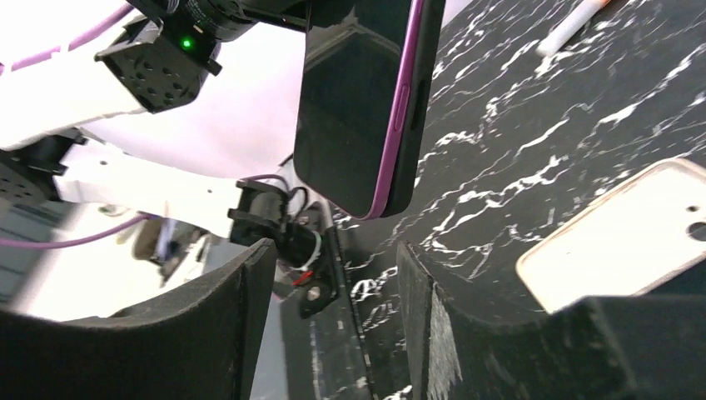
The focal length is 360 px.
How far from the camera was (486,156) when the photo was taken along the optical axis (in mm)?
422

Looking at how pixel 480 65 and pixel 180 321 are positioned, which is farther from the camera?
pixel 480 65

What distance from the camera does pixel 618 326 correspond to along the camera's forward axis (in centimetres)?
3.3

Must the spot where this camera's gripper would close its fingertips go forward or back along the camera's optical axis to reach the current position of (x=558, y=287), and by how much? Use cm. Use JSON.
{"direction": "forward", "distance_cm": 14.5}

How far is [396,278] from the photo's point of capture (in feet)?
1.380

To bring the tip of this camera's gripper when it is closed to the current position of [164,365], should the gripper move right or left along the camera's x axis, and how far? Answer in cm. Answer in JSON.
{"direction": "left", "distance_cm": 2.4}

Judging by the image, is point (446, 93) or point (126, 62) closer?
point (126, 62)

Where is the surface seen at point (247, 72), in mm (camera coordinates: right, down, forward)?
(-190, -236, 645)

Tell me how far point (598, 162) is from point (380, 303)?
26.2cm

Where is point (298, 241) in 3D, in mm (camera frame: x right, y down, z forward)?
(-77, 52, 506)

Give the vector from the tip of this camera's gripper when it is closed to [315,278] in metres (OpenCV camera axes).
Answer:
(-0.046, 0.089, 0.367)

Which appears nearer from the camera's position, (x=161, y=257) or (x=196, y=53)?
(x=196, y=53)

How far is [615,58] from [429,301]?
0.416 meters

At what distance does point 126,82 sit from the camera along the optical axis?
0.292 m

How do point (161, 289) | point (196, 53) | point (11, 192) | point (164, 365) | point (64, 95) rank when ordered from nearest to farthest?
point (164, 365) < point (196, 53) < point (64, 95) < point (11, 192) < point (161, 289)

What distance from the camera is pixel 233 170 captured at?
772 mm

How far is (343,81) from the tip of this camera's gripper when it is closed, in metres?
0.070

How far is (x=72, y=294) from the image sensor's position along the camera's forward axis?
1.911 meters

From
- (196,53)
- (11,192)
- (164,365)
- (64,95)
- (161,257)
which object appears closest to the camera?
(164,365)

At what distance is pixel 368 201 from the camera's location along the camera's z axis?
14.9 centimetres

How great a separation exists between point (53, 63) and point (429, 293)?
14.63 inches

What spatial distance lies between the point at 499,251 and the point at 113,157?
0.442 metres

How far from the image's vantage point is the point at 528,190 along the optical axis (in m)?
0.363

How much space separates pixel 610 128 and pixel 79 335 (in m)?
0.412

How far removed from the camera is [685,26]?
1.108 ft

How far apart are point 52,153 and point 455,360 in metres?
0.482

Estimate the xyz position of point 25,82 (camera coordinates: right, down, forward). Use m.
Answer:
(-0.284, -0.104, 0.309)
